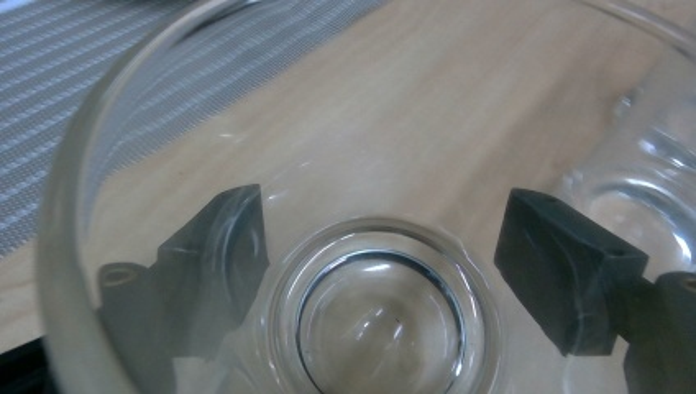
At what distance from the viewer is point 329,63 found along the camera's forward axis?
0.193m

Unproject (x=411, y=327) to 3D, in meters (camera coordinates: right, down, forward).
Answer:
(0.016, 0.033, 0.089)

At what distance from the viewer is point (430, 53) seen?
20.1 centimetres

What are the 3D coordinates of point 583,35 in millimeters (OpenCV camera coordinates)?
(144, -99, 216)

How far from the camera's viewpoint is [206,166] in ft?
0.511

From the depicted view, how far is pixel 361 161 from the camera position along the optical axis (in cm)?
16.1

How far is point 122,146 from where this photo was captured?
0.159 m

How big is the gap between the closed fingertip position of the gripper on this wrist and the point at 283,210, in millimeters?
49

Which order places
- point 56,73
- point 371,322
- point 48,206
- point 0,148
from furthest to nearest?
point 56,73
point 0,148
point 48,206
point 371,322

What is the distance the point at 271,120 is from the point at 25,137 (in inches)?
4.33

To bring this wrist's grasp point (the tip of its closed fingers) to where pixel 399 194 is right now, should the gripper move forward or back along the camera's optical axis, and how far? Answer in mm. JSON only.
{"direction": "forward", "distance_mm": 40}

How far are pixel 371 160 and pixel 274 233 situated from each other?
0.183 ft

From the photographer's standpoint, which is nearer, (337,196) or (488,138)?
(337,196)

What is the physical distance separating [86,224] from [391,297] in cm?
10.2

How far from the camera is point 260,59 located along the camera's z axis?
192mm

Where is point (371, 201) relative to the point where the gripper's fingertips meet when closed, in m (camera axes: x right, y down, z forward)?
(0.000, -0.006, 0.038)

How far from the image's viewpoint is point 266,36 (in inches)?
7.94

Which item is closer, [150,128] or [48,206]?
[48,206]

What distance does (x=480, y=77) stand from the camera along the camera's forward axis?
0.631 feet

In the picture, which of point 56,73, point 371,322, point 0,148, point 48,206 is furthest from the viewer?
point 56,73

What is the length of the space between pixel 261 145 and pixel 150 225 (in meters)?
0.057

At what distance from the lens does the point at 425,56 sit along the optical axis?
200mm

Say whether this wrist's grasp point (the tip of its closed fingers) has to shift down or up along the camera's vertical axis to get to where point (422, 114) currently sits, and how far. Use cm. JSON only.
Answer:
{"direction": "up", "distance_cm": 4.9}

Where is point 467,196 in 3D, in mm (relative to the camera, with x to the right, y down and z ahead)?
(51, -1, 154)

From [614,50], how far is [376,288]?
0.220 m

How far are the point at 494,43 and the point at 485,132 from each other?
0.233 ft
